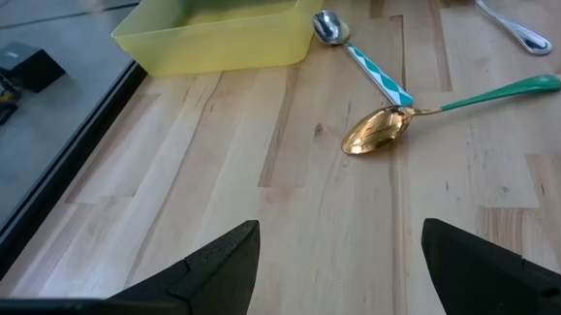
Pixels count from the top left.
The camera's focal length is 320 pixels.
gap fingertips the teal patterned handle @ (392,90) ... 0.23 m
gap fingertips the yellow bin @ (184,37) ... 0.36 m
